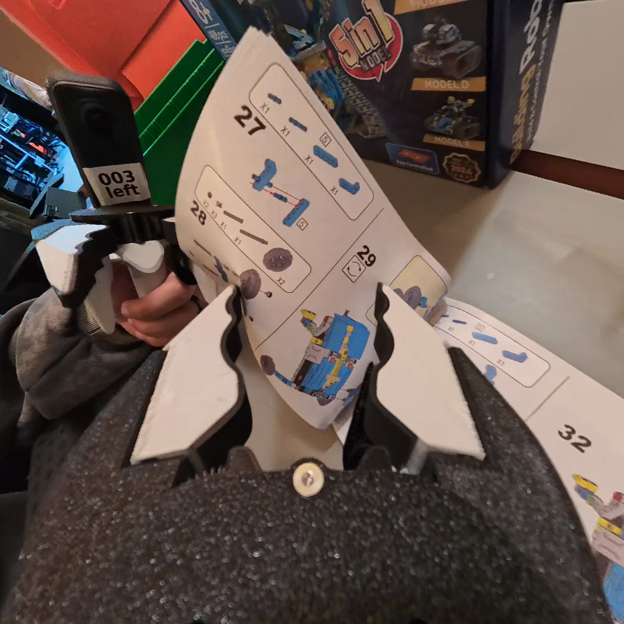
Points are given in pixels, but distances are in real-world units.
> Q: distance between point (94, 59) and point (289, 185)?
About 553 millimeters apart.
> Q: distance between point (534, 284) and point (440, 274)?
About 71 millimeters apart.
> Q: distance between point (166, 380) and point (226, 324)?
About 29 millimeters apart.
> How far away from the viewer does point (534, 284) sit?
172 millimeters from the camera.
